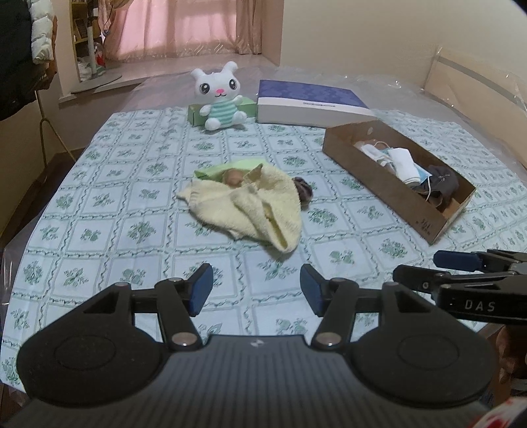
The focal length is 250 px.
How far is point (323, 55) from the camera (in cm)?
128.0
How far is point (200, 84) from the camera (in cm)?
56.5
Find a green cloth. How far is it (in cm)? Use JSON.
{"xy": [214, 173], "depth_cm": 43.8}
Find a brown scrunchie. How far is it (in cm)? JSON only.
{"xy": [304, 191], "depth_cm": 39.4}
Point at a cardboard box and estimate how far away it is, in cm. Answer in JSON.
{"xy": [420, 214], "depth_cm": 36.8}
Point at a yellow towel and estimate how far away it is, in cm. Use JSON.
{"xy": [262, 210], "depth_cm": 35.3}
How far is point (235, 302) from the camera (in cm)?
28.9
